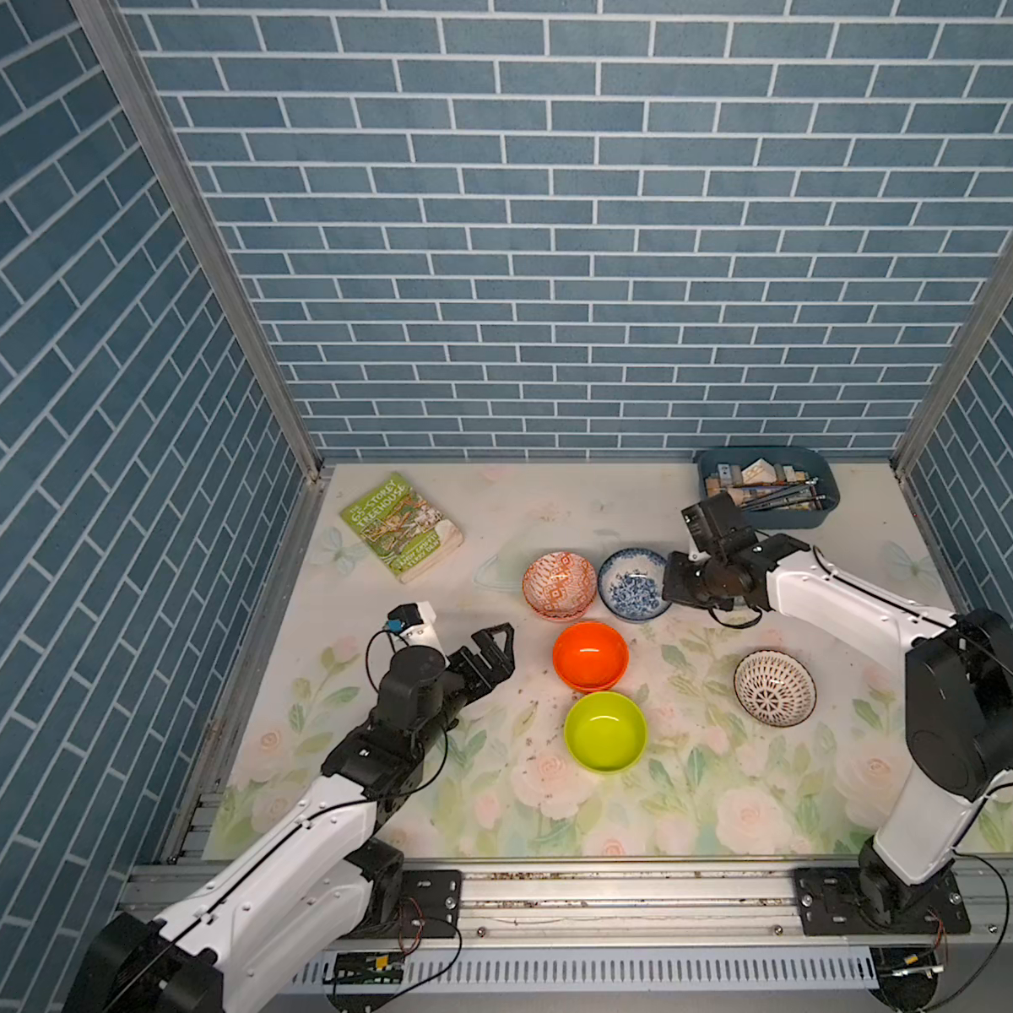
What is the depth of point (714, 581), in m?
0.764
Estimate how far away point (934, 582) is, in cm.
106.5
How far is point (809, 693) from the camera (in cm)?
88.0
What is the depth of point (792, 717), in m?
0.881
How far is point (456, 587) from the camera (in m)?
1.051
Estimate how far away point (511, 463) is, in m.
1.256
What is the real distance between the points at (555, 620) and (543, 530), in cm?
22.7
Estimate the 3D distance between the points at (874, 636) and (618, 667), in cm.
43.3
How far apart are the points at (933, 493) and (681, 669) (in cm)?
63.3
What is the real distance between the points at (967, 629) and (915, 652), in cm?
5.7
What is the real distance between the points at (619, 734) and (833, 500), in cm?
57.4
